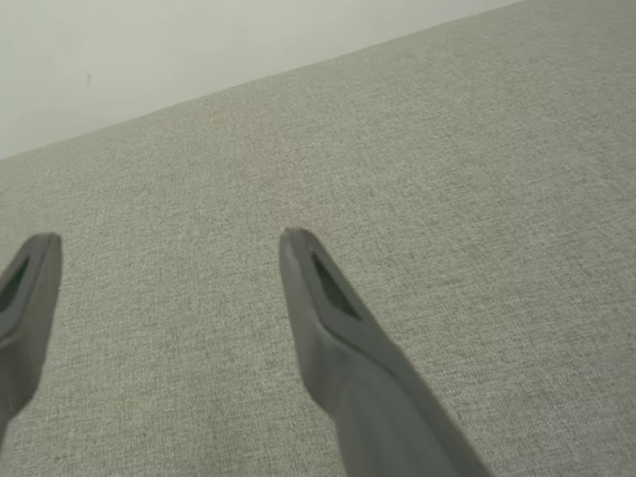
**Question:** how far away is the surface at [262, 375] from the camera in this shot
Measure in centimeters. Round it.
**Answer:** 22

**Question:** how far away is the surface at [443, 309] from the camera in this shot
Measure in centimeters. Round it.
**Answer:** 24

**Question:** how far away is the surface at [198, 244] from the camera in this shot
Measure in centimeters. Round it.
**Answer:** 29

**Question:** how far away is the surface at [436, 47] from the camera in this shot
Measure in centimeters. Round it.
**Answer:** 44

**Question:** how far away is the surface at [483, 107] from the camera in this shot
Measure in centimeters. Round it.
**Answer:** 35

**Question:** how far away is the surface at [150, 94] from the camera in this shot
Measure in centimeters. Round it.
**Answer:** 63

